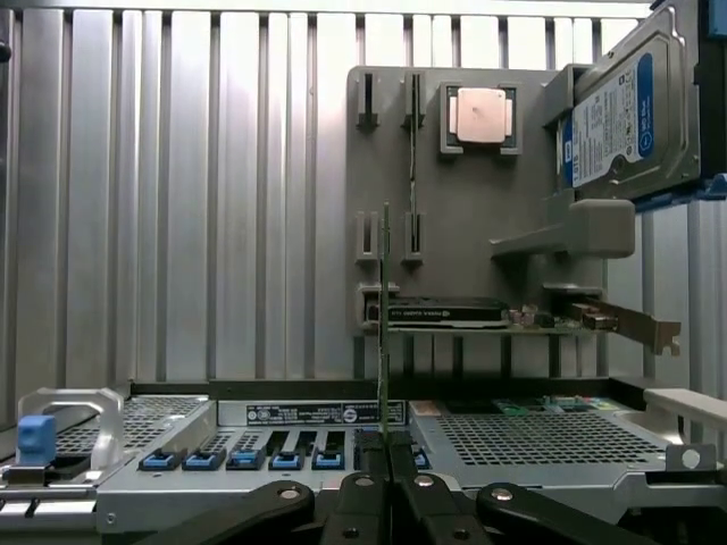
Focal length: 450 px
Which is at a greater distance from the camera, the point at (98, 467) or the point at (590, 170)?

The point at (590, 170), it's more distant.

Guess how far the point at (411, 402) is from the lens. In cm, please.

That's 33.7 cm.

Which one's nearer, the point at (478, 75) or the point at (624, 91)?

Should be the point at (624, 91).

